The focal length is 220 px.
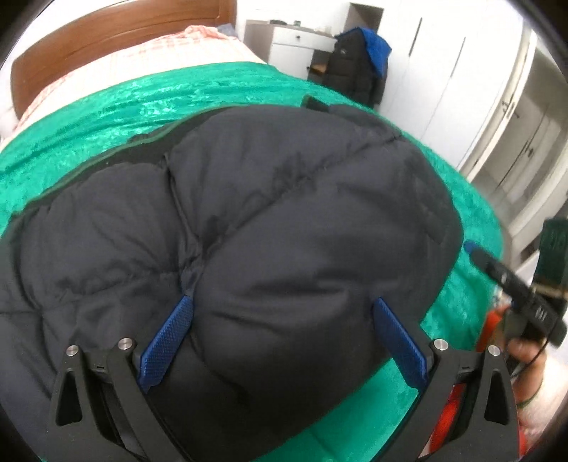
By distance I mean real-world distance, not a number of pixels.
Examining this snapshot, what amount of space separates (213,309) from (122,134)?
1.414ft

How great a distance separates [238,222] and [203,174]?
0.133 feet

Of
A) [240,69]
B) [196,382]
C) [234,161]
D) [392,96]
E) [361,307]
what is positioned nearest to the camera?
[196,382]

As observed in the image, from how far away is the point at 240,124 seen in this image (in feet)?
0.465

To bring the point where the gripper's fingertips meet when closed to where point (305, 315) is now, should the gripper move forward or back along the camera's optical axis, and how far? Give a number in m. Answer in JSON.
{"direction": "back", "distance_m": 0.040}

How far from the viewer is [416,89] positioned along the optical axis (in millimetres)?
1352

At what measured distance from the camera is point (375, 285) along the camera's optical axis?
106mm

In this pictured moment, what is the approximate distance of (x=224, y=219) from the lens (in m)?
0.119

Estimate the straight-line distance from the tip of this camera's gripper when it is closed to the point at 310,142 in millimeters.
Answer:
99

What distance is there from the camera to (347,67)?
1236 millimetres

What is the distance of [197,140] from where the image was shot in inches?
5.46

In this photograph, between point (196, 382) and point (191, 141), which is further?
point (191, 141)

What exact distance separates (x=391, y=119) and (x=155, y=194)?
2.246m

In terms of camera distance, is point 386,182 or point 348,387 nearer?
point 348,387

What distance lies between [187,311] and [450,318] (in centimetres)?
23.5

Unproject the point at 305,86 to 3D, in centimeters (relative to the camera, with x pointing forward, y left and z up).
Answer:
(59.0, -7.9, 48.6)

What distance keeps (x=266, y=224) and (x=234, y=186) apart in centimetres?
3.3

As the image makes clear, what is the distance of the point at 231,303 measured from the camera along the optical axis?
0.094 metres

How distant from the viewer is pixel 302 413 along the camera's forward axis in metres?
0.079

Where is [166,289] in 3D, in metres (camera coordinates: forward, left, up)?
(0.107, 0.064, -0.030)

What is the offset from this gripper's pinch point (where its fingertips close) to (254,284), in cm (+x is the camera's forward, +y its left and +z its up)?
(-3.5, 1.2, 1.3)

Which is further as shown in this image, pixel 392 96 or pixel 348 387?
pixel 392 96

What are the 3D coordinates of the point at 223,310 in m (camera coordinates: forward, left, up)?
(0.094, 0.027, -0.034)

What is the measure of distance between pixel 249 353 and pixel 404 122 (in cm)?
223.5

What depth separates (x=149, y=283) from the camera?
0.103 m

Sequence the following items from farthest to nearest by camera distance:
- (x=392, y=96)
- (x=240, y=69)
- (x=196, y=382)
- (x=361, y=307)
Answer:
(x=392, y=96) → (x=240, y=69) → (x=361, y=307) → (x=196, y=382)

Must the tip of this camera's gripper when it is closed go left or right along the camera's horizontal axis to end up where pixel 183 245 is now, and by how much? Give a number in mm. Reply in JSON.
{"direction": "left", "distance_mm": 57}
